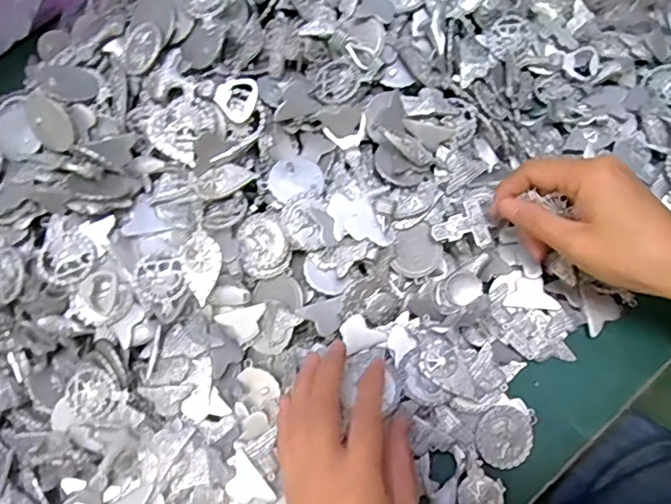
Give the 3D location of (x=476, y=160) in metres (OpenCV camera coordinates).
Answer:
(0.103, -0.067, 0.390)

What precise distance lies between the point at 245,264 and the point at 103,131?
134 mm

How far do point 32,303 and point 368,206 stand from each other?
0.771 ft

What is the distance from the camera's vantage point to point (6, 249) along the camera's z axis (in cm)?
33.6

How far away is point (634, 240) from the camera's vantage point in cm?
28.5

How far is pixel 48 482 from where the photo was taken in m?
0.332

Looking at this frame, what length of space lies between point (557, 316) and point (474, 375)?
7.4 centimetres

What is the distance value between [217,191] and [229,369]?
0.393 ft

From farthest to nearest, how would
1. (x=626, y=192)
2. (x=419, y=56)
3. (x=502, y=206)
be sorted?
(x=419, y=56), (x=502, y=206), (x=626, y=192)

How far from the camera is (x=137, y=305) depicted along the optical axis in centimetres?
36.0

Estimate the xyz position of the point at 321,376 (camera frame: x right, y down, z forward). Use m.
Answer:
(-0.008, 0.071, 0.303)

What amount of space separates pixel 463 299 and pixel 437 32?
19.0cm

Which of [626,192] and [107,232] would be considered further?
[107,232]

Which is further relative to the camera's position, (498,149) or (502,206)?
(498,149)

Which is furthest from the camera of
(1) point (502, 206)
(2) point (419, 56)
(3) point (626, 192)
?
(2) point (419, 56)

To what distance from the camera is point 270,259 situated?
0.360 m

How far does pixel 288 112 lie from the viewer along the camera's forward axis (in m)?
0.365

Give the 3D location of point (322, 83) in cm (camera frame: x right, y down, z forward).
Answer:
(-0.9, -12.0, 38.2)

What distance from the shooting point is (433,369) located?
33.8 centimetres

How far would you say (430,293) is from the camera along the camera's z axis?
0.371 m

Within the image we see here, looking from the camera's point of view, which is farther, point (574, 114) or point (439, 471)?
point (574, 114)

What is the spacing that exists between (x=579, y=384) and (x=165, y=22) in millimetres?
369

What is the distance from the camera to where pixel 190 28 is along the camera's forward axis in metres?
0.367
